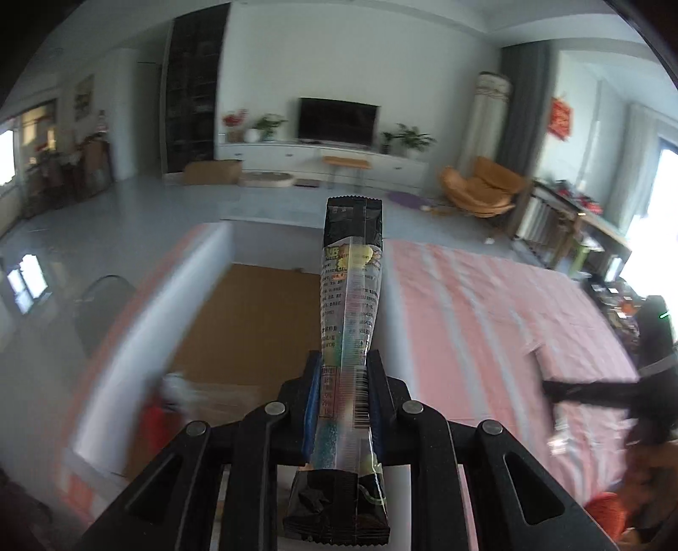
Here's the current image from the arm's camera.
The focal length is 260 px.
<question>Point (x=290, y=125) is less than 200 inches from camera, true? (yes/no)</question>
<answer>yes</answer>
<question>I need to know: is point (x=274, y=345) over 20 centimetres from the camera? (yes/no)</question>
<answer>yes</answer>
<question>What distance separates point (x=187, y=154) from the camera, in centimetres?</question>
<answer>roughly 239.4 centimetres</answer>
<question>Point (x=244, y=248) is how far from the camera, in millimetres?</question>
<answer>roughly 455 millimetres</answer>
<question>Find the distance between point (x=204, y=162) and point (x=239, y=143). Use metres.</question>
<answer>roughly 0.433 metres</answer>
